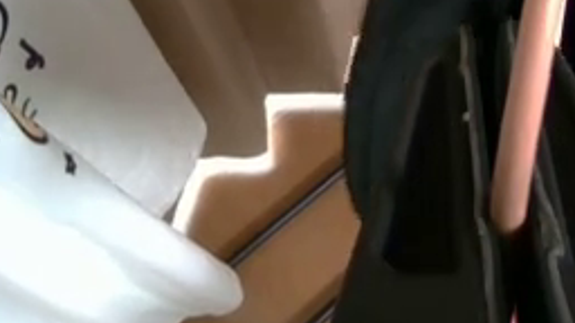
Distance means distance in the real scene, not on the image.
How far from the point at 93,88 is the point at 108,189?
0.146 metres

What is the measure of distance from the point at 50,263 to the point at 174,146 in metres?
0.338

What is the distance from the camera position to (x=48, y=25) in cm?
62.3

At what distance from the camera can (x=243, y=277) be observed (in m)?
1.201

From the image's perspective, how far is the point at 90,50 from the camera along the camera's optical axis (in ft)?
2.272

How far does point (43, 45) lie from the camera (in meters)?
0.624

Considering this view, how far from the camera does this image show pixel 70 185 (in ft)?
1.792

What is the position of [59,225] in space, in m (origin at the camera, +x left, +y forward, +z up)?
(0.155, 0.563, -0.043)

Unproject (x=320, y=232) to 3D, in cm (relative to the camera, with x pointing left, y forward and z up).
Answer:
(-5.8, 120.5, -11.1)

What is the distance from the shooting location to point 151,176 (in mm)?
859

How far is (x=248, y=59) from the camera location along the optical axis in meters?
1.133

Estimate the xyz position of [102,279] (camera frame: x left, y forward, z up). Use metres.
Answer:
(0.147, 0.660, -0.095)

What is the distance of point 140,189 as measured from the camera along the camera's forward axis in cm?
84.5

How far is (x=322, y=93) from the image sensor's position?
49.82 inches
